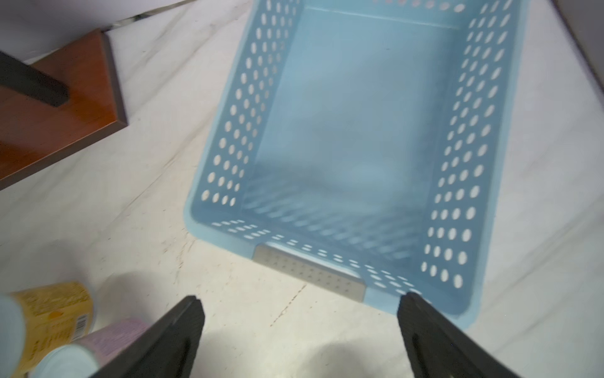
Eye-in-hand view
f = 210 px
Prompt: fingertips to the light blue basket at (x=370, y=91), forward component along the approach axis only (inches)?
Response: 8.1 inches along the approach axis.

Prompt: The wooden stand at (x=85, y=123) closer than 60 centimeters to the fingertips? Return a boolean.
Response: true

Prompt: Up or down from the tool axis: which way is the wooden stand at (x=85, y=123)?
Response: Go up.

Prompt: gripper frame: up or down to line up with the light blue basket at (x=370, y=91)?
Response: It's up.

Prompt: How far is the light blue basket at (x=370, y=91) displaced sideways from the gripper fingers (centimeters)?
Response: Just about 8.2 centimeters right.

